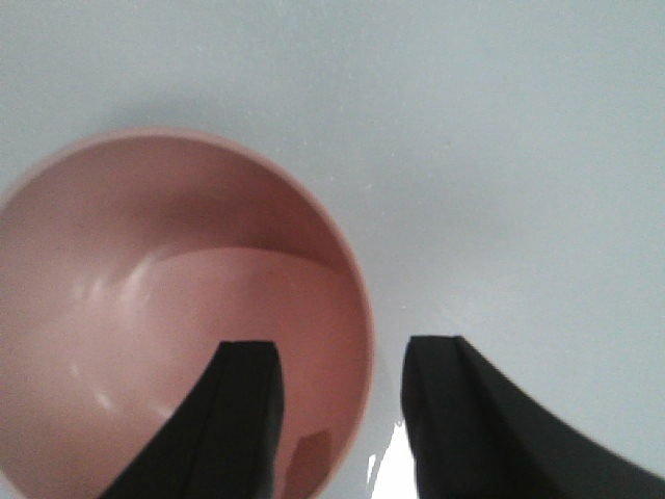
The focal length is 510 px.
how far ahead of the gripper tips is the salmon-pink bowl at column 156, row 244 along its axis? 85 mm.
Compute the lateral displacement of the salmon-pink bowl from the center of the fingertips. 70 mm to the left.
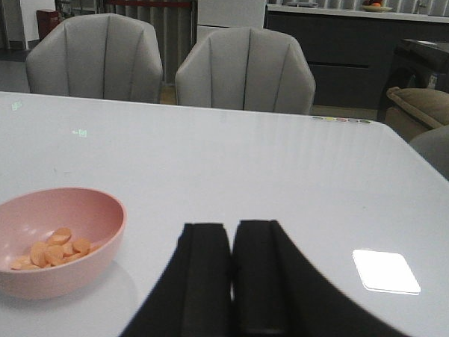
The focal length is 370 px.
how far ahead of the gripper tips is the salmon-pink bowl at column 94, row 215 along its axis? 247 mm.
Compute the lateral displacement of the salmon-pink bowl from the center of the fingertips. 142 mm to the left.
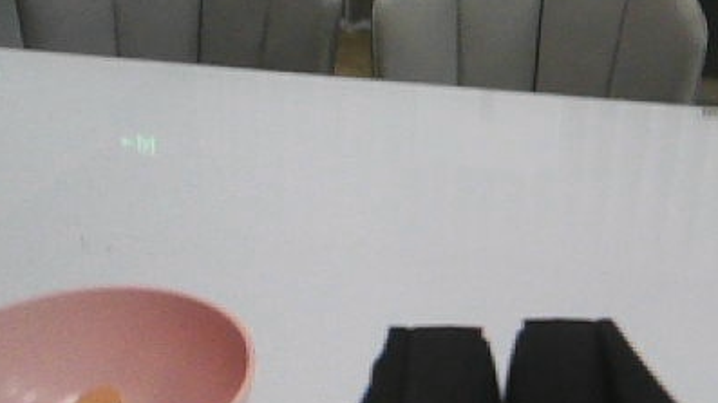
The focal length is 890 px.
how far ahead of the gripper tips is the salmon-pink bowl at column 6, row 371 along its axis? 218 mm.
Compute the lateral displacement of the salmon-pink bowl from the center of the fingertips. 202 mm to the left.
